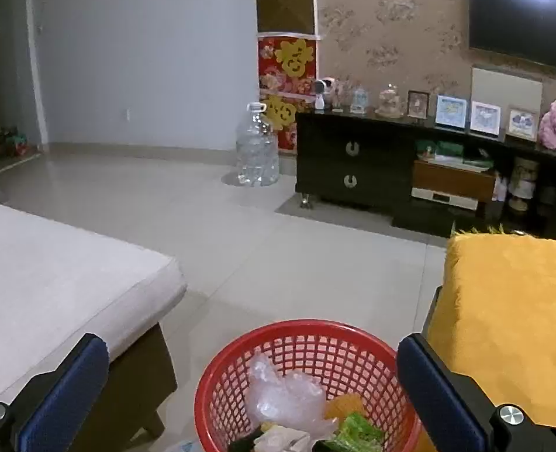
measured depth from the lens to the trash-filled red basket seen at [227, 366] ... 0.34m.
